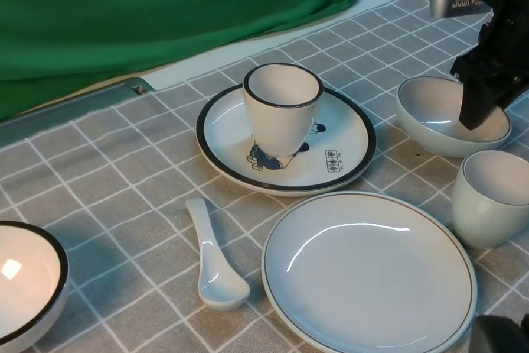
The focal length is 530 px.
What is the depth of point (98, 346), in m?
0.399
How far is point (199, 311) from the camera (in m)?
0.427
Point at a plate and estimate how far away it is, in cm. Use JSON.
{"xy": [369, 277], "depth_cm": 46.2}
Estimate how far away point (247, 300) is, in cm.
43.9
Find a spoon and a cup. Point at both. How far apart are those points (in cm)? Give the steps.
Spoon: pixel (222, 285), depth ~ 43.5 cm
Cup: pixel (283, 89), depth ~ 53.2 cm
Gap in the image plane ~ 18.9 cm
Depth gap = 53.2 - 43.5 = 9.7 cm
Distance = sqrt(gap in the image plane**2 + depth gap**2) = sqrt(18.9**2 + 9.7**2) = 21.2 cm
